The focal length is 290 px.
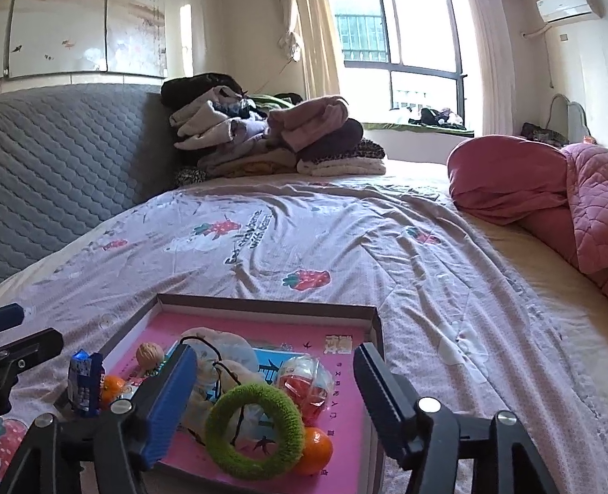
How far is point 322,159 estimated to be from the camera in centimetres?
118.9

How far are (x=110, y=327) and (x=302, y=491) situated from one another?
1.096 feet

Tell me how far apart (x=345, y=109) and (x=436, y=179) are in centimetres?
47.5

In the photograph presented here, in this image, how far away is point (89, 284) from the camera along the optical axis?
17.15 inches

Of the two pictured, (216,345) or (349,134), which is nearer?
(216,345)

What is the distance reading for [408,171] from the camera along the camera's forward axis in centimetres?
123.1

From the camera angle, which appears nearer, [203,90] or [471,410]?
[471,410]

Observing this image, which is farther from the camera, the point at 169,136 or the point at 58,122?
the point at 169,136

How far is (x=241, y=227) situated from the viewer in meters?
0.636

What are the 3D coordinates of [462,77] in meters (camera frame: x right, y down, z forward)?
(1.954, -2.076, 2.647)

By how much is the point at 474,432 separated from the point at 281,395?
0.453ft

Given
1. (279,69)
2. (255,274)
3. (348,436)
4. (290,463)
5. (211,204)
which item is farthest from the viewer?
(279,69)

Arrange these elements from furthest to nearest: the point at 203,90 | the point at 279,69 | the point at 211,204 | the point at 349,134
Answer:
the point at 279,69 → the point at 203,90 → the point at 349,134 → the point at 211,204

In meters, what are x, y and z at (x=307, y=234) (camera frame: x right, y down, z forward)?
(0.008, -0.025, 0.591)

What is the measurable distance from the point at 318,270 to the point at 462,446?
409 millimetres

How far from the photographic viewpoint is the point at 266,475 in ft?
0.454

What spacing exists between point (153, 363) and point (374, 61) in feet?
11.833

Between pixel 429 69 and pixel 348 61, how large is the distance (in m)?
0.981

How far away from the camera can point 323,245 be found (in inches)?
21.39

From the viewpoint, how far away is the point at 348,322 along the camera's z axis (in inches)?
13.08

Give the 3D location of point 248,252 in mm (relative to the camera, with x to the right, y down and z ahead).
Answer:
(-103, 10, 526)

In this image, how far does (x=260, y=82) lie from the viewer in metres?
2.446

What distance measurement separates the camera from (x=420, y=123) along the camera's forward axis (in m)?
2.610
